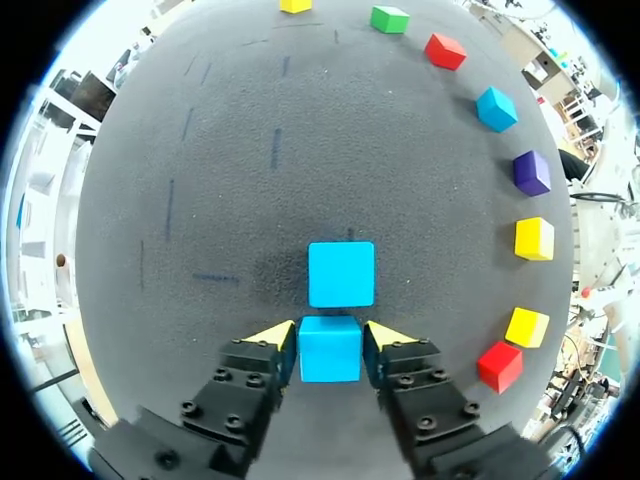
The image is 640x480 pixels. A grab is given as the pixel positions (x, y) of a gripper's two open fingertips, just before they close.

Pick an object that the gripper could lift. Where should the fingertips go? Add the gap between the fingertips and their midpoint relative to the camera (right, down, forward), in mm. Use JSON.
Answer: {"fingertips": [[293, 272], [382, 271]], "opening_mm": 51, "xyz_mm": [5, 16, 118]}

